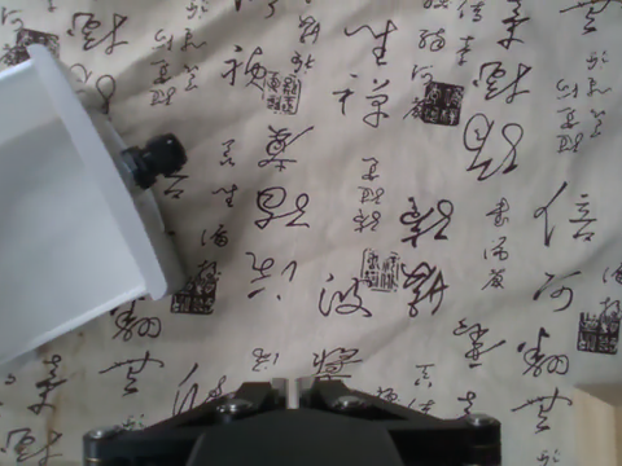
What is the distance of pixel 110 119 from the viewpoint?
0.433 metres

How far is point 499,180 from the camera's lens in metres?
0.446

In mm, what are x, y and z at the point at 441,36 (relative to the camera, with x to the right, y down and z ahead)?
(99, -149, 447)

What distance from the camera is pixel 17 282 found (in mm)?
424

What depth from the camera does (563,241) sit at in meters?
0.445

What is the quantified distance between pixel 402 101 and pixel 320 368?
0.209 meters

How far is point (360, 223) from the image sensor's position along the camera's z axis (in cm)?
44.0

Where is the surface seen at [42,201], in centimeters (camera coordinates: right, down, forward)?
(-19.7, -2.3, 42.7)

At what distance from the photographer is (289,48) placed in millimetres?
440

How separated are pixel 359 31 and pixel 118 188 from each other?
0.220 metres

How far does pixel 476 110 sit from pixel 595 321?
183mm

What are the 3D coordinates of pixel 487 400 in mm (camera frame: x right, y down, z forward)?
(132, 125, 441)

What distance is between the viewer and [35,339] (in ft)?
1.123

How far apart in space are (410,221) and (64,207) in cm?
25.6

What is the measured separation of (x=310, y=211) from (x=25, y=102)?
8.29 inches

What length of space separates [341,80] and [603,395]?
295 millimetres

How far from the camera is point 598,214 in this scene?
447mm

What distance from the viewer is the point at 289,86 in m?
0.442
